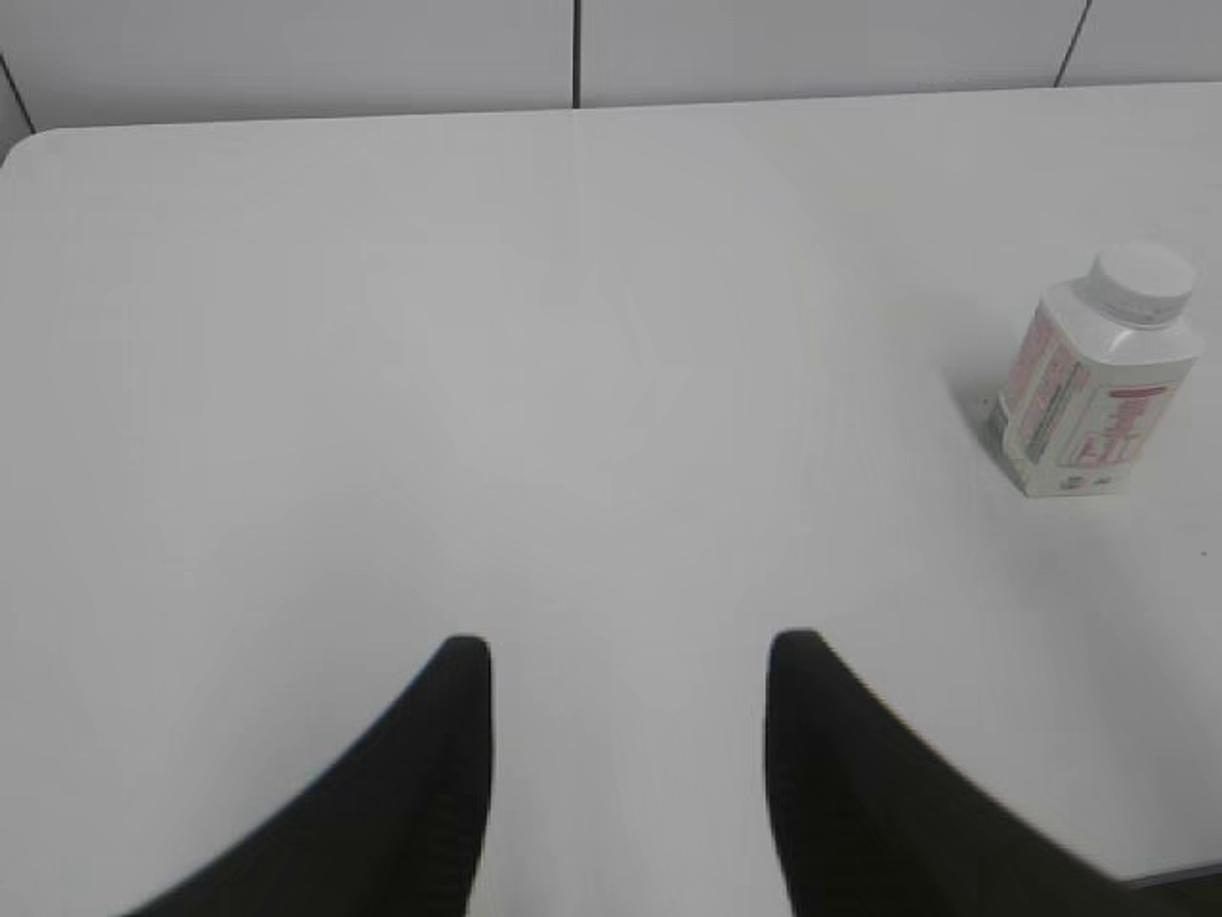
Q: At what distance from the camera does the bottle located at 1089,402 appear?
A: About 36.9 cm from the camera.
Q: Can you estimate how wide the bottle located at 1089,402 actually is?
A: The bottle located at 1089,402: about 6.1 cm.
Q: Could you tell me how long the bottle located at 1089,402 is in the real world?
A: It's about 11.5 cm long.
